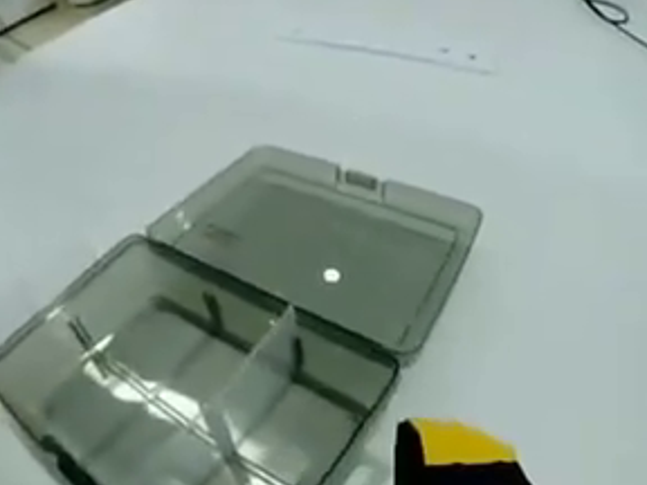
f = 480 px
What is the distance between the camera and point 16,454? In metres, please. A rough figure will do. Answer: 0.19
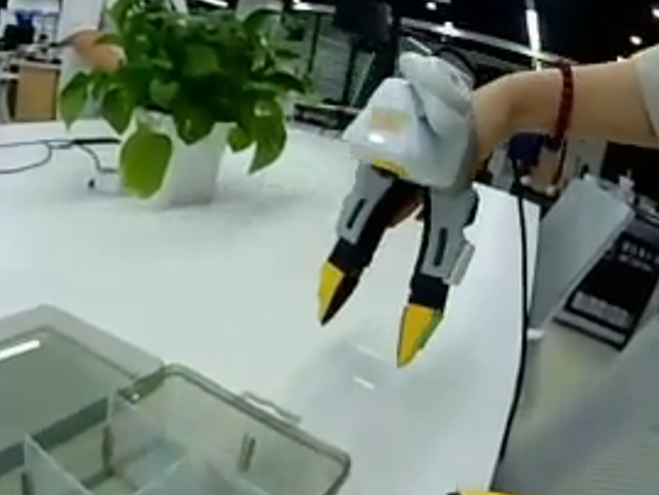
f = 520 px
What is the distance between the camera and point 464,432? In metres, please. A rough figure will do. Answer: 0.37
